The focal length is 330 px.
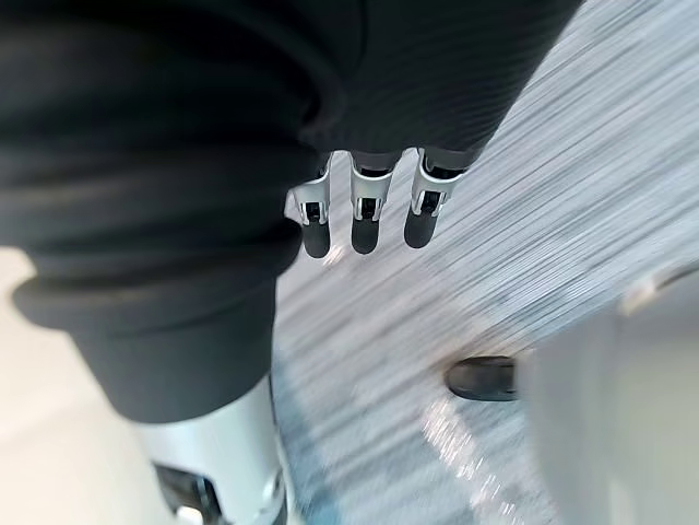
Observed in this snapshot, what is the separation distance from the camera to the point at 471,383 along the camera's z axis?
50.0 centimetres

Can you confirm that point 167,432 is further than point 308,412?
No

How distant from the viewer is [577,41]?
1.831 ft

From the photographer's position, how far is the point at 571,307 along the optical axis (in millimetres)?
496

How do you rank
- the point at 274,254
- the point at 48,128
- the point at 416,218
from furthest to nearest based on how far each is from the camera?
the point at 416,218 > the point at 274,254 > the point at 48,128

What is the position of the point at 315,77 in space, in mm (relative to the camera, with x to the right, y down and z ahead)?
(-4, -31, 52)

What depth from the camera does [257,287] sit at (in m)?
0.06

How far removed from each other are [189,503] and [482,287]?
549 millimetres

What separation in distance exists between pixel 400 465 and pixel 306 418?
181mm

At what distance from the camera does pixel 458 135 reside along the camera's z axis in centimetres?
7.6

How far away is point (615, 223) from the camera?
0.49 meters

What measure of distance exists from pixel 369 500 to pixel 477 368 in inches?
11.11

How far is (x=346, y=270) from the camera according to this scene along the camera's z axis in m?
0.65

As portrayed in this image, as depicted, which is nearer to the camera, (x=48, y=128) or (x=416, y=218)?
(x=48, y=128)

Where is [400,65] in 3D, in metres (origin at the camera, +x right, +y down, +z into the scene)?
(0.010, -0.035, 0.055)

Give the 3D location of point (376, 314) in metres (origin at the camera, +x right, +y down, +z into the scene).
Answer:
(0.065, 0.071, 0.606)

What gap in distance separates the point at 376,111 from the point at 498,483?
58.4cm

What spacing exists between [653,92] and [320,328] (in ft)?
2.17

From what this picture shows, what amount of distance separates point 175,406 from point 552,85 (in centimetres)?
72.0

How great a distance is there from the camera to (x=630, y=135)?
0.50 m

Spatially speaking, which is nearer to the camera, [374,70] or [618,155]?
[374,70]

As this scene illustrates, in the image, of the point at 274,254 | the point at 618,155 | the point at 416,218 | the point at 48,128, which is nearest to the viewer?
the point at 48,128

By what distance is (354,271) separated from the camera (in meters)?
0.64
